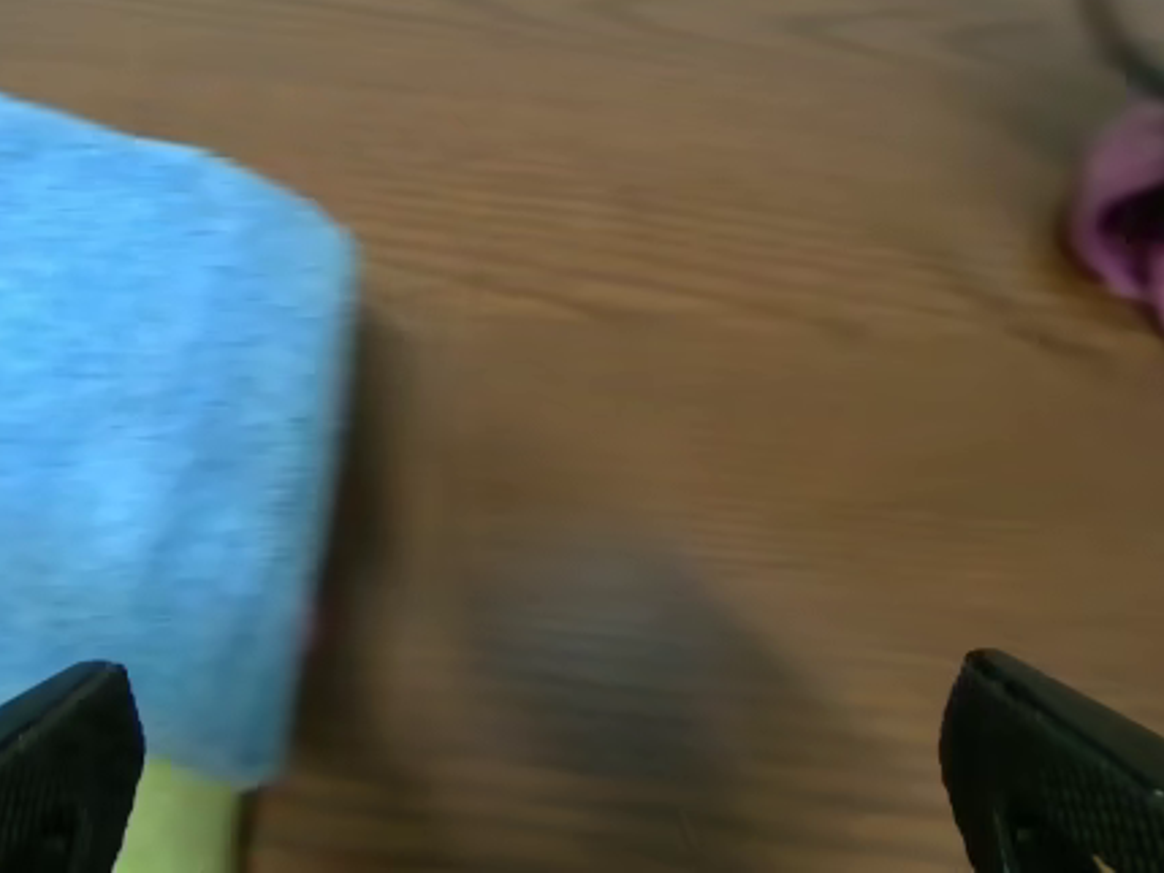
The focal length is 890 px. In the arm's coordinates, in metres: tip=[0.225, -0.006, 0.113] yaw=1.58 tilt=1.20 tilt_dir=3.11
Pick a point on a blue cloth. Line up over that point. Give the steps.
Blue cloth: at (4, 307)
Spot straight below the gripper: below the picture
Offset right in the picture ~ -0.096 m
Offset up in the picture ~ 0.085 m
Picture right, in the arm's axes = (cos(yaw), sin(yaw)) = (cos(1.58), sin(1.58)) = (-0.009, 1.000)
Picture up, in the arm's axes = (-sin(yaw), cos(yaw)) = (-1.000, -0.009)
Move = offset right * picture right + offset up * picture up = -0.096 * (-0.009, 1.000) + 0.085 * (-1.000, -0.009) = (-0.084, -0.097) m
Goal = tip + move = (0.225, -0.006) + (-0.084, -0.097) = (0.141, -0.103) m
Length of the move = sqrt((-0.084)**2 + (-0.097)**2) = 0.128 m
Already lined up (within 0.02 m)? 0.128 >= 0.02, so no
